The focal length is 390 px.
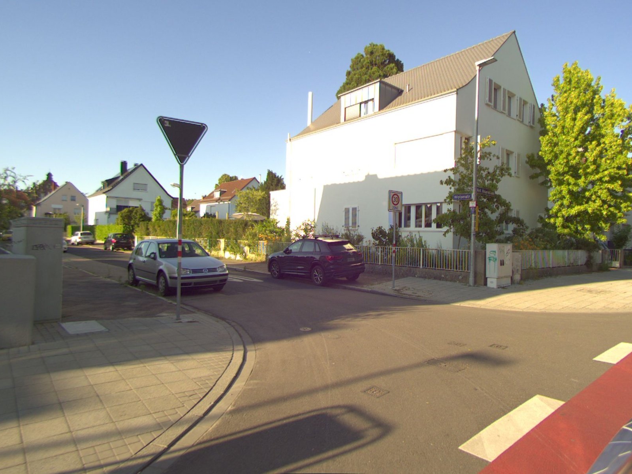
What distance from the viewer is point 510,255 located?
1299cm

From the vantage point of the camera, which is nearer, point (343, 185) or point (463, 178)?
point (463, 178)

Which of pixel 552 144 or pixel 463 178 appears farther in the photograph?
pixel 552 144

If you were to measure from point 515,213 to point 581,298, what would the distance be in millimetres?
10171

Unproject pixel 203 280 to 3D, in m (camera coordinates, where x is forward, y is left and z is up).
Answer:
(10.13, 2.89, -1.07)

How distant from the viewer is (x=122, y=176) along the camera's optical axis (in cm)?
6202

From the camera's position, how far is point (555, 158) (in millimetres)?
19839

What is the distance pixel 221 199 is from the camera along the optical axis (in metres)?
74.2

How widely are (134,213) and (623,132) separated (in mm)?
43384

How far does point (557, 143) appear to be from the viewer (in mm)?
20522

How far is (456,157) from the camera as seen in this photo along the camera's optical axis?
1667cm

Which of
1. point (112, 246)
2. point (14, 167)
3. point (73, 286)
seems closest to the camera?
point (14, 167)

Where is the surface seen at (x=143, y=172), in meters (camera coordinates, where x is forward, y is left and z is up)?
(63.70, 28.00, 10.01)

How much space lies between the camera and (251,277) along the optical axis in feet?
48.9

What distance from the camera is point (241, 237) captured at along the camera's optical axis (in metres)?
24.4

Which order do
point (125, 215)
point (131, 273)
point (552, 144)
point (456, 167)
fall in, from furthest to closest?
point (125, 215) → point (552, 144) → point (456, 167) → point (131, 273)

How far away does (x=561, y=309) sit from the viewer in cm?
953

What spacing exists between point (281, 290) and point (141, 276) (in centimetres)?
512

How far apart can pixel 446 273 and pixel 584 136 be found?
11.8m

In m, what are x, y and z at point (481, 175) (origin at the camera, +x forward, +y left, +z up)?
(15.03, -6.39, 2.27)

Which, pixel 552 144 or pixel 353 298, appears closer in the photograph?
pixel 353 298

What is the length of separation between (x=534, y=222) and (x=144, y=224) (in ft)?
108

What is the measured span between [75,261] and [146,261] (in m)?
13.5
